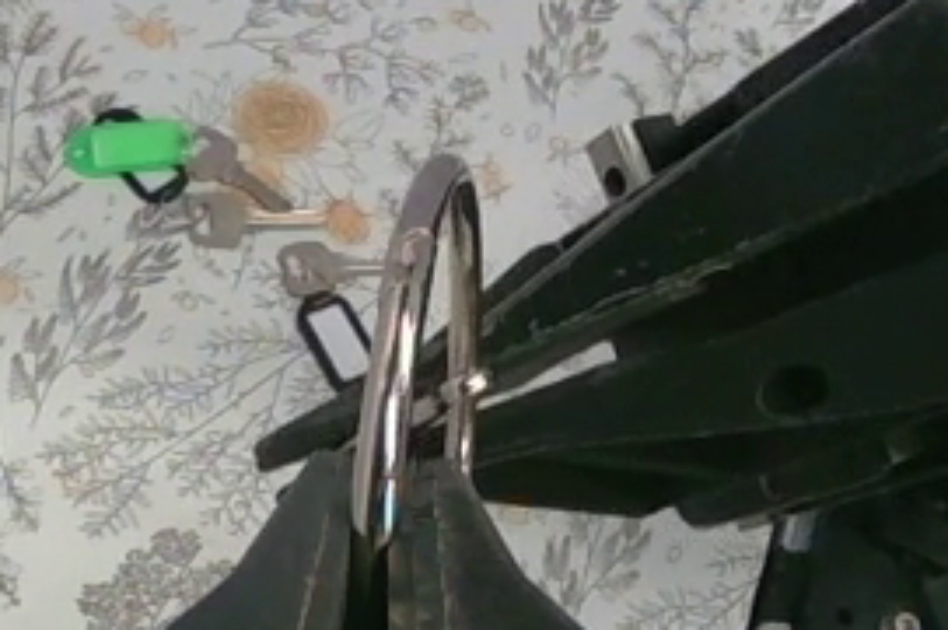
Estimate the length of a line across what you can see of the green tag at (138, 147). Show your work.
True span ≈ 4.9 cm
Opposite edges: (64, 153), (190, 143)
Apparent span = √((190 - 64)² + (153 - 143)²) = 126 px
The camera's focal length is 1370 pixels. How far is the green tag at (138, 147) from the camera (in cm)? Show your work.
Distance from the camera = focal length × true span / apparent span = 1370 × 4.9 / 126 = 53.3 cm
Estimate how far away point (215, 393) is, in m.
0.493
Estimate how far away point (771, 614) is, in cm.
49.6
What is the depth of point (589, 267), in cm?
20.3
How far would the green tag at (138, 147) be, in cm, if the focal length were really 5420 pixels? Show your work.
Distance from the camera = focal length × true span / apparent span = 5420 × 4.9 / 126 = 210.8 cm
